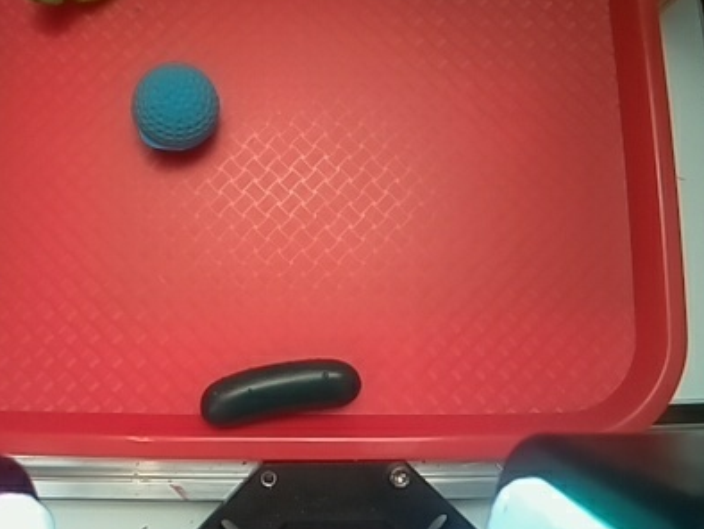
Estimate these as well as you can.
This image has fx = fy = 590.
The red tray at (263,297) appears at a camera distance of 29.8 centimetres.
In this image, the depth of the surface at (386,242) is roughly 31.1 centimetres.
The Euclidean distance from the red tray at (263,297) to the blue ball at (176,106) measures 10.4 centimetres.
